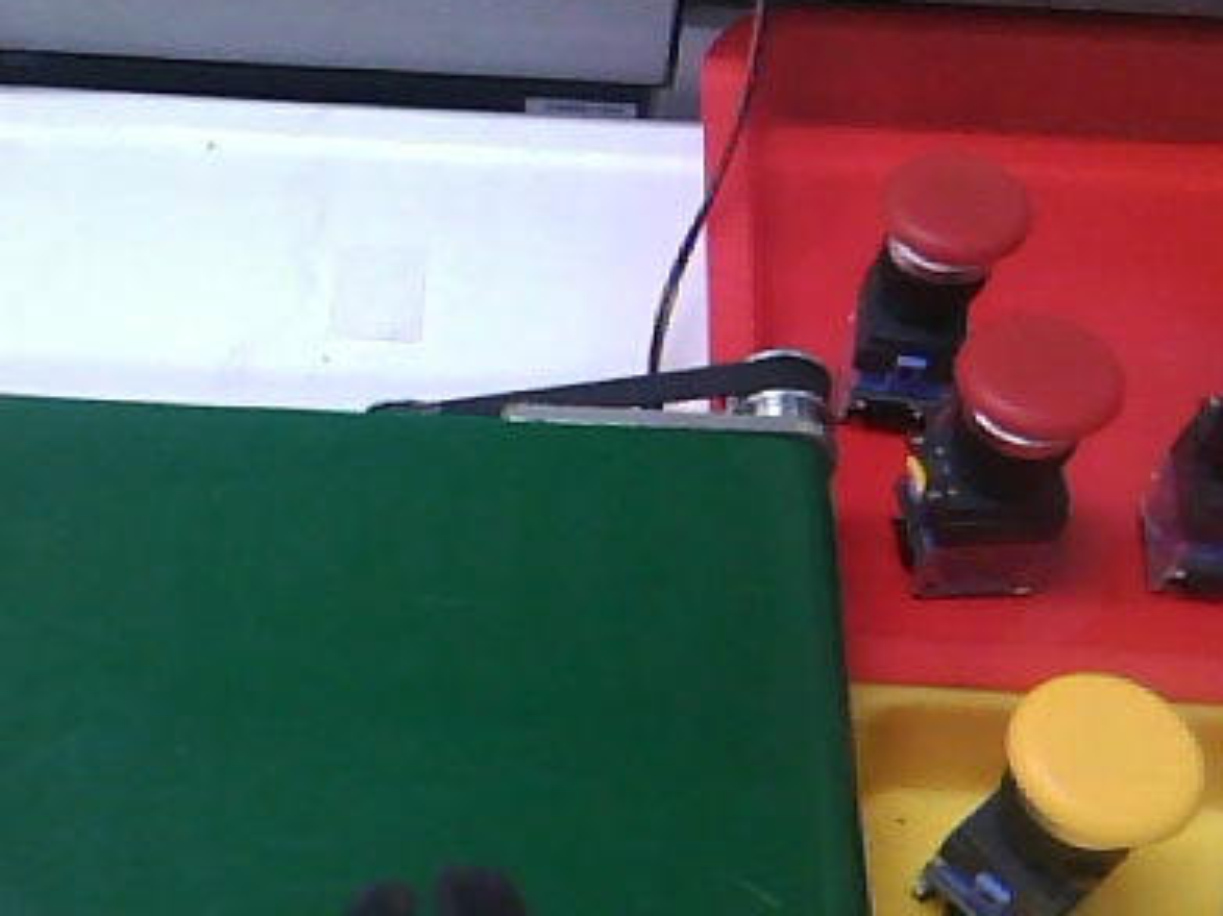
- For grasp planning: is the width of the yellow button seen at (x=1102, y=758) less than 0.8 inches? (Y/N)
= N.
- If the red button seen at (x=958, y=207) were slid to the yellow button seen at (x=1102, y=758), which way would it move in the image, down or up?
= down
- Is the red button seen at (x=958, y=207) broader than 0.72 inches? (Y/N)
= Y.
